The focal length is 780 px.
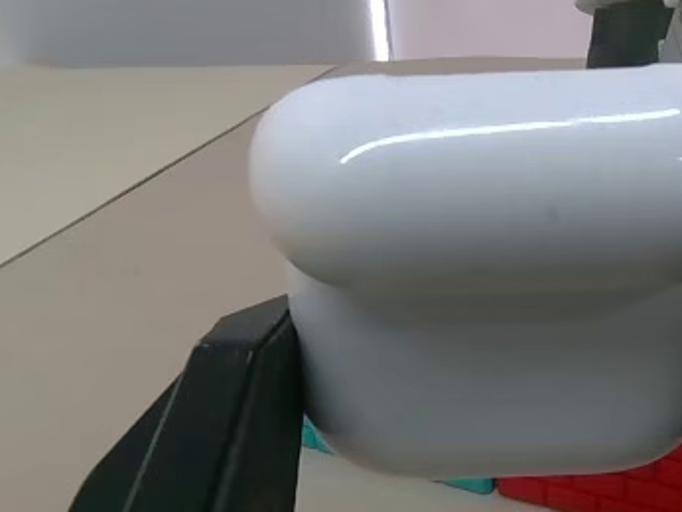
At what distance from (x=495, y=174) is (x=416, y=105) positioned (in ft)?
0.03

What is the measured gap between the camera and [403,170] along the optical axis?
70 millimetres

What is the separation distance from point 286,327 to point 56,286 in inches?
11.71

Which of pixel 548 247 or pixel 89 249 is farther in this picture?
pixel 89 249

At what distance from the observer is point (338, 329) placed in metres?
0.09

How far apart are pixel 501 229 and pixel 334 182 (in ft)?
0.05

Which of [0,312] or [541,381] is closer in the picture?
[541,381]

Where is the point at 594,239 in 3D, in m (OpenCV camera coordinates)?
(0.023, -0.002, 0.069)

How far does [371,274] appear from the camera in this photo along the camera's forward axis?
0.07m

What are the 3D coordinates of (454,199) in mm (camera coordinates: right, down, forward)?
(10, -5, 70)

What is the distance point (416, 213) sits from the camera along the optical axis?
7.0 cm

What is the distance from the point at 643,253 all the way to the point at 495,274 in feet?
0.04

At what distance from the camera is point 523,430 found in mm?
86

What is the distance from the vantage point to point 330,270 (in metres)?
0.07

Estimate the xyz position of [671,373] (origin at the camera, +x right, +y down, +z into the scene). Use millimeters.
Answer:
(37, 13, 83)

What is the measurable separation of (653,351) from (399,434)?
3.0cm

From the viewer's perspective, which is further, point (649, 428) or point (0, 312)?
point (0, 312)

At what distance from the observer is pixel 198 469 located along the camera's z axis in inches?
2.57

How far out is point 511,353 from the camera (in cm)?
8.5

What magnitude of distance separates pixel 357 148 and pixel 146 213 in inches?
14.87

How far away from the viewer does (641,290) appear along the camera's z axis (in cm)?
8.0
